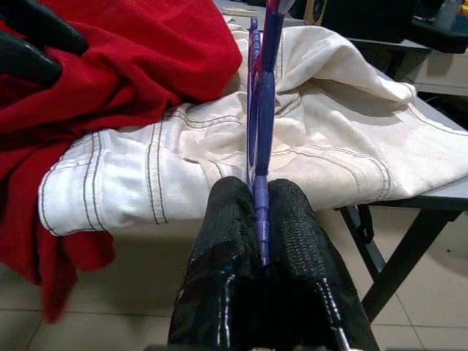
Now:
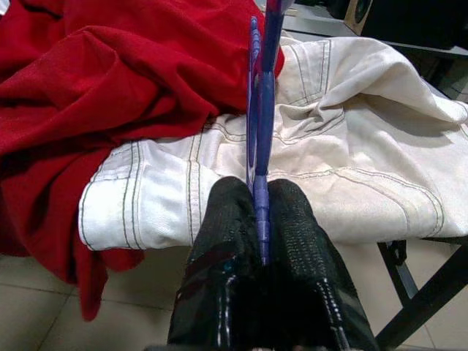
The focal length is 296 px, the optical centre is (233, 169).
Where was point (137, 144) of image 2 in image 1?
[98, 134]
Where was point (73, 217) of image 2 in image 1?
[35, 208]
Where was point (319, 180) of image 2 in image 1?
[278, 158]
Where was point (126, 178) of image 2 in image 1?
[87, 164]
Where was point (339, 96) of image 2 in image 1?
[293, 81]
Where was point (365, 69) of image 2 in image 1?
[314, 54]
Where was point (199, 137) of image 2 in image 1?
[160, 124]
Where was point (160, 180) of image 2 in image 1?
[121, 164]
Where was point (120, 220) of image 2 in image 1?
[81, 202]
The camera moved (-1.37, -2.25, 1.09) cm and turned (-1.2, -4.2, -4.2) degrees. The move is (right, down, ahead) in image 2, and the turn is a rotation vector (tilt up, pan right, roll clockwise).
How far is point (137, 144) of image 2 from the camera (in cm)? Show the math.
Match in image 1: (98, 134)
Lens distortion: small
Corrected for the turn = (98, 134) rotated by (1.2, 4.2, 4.2) degrees = (126, 120)
Shift in y = 120 − 144 = -24 px
Pixels from centre = 120 − 169 = -49 px
Depth = (focal length × move down − pixels from centre × move ahead) / shift = (296 × (-2.25) − (-49) × 1.09) / (-24) = (-666 − (-53.41)) / (-24) = -612.59 / (-24) = 25.5 cm
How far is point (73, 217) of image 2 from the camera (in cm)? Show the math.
Match in image 1: (35, 208)
Lens distortion: small
Corrected for the turn = (35, 208) rotated by (1.2, 4.2, 4.2) degrees = (63, 187)
Shift in y = 187 − 217 = -30 px
Pixels from centre = 187 − 169 = 18 px
Depth = (focal length × move down − pixels from centre × move ahead) / shift = (296 × (-2.25) − 18 × 1.09) / (-30) = (-666 − 19.62) / (-30) = -685.62 / (-30) = 22.9 cm
